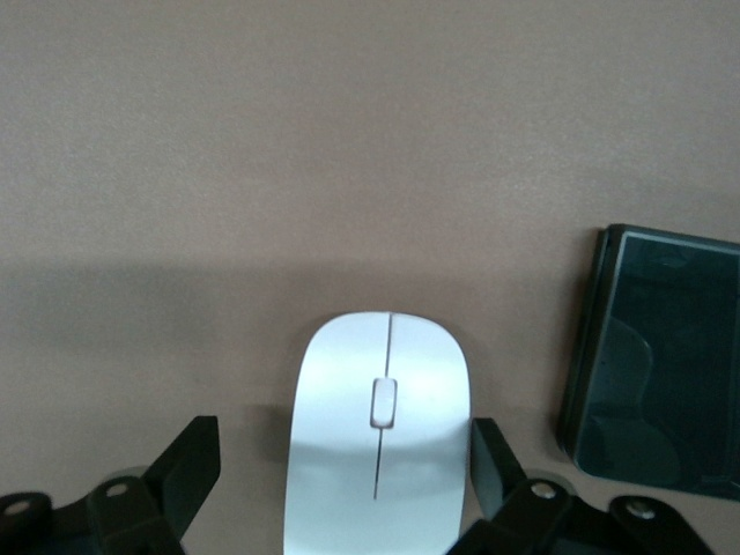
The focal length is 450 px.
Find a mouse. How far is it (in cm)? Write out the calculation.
Pixel: (382, 424)
Endpoints: (291, 430), (468, 442)
Size in pixels = √((468 − 291)² + (442 − 430)²) = 177 px
True size ≈ 5.5 cm
Distance from the camera = focal length × true size ÷ size in pixels = 450 × 5.5 ÷ 177 = 14.0 cm
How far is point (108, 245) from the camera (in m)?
0.154
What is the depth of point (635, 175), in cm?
14.9
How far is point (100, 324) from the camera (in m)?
0.156
